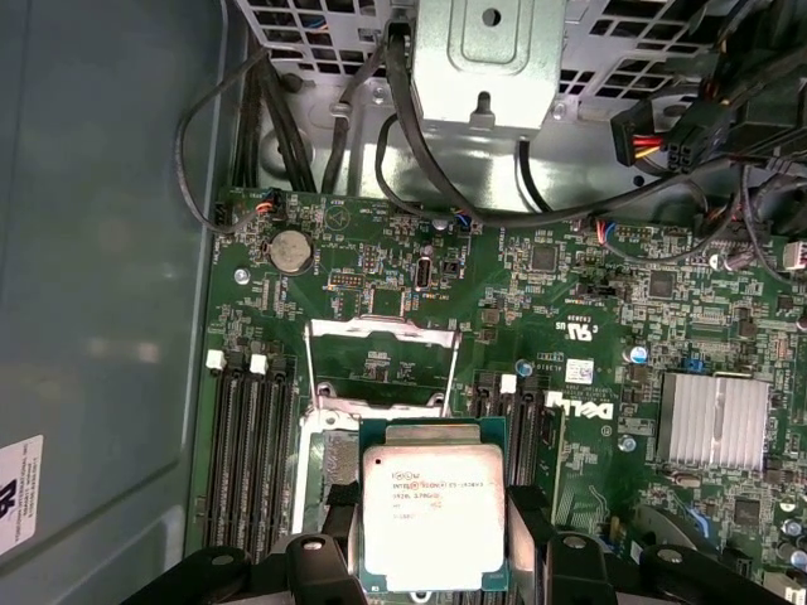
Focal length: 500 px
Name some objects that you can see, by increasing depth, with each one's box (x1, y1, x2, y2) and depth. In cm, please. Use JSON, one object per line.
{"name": "black plastic connector", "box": [662, 100, 733, 173], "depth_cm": 15.2}
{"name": "black cable", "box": [386, 34, 731, 228], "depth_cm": 17.1}
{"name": "black plastic connector", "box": [610, 101, 654, 166], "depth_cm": 20.3}
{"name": "black cable", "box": [374, 115, 454, 221], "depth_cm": 21.2}
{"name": "black cable", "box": [173, 48, 266, 234], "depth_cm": 22.5}
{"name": "black cable", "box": [739, 166, 798, 286], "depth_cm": 22.7}
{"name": "silver metal heatsink", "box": [657, 373, 769, 470], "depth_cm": 23.0}
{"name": "black memory slot", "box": [514, 377, 541, 485], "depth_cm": 23.5}
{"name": "metal CPU socket bracket", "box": [291, 315, 462, 533], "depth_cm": 23.9}
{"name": "black memory slot", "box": [206, 372, 242, 546], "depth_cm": 24.1}
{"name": "black memory slot", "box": [229, 376, 260, 550], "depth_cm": 24.1}
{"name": "green computer motherboard", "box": [187, 193, 807, 581], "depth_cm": 24.2}
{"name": "black memory slot", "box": [247, 381, 274, 562], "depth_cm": 24.2}
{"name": "black memory slot", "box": [270, 360, 296, 543], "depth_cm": 24.3}
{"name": "black cable", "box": [517, 140, 552, 213], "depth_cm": 25.1}
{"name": "black cable", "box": [261, 58, 316, 193], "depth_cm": 25.5}
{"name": "black cable", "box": [320, 45, 383, 194], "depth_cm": 25.8}

